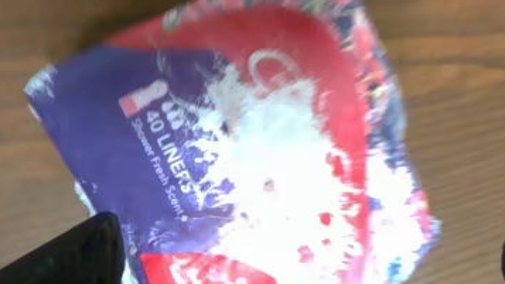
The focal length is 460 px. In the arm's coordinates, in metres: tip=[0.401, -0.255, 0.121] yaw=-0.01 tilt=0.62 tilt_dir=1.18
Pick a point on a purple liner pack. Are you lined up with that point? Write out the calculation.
Purple liner pack: at (221, 117)
Where the gripper would land if lowered straight down: (260, 196)
Error right in the picture ≈ -0.014 m
Error up in the picture ≈ 0.027 m
Picture right, in the arm's axes = (cos(yaw), sin(yaw)) = (cos(-0.01), sin(-0.01)) = (1.000, -0.010)
Picture up, in the arm's axes = (-sin(yaw), cos(yaw)) = (0.010, 1.000)
Move = error right × picture right + error up × picture up = -0.014 × (1.000, -0.010) + 0.027 × (0.010, 1.000) = (-0.014, 0.027) m
Goal = tip + move = (0.401, -0.255) + (-0.014, 0.027) = (0.387, -0.228) m
Length of the move = √((-0.014)² + 0.027²) = 0.030 m
Lined up (within 0.02 m)? 0.030 ≥ 0.02, so no
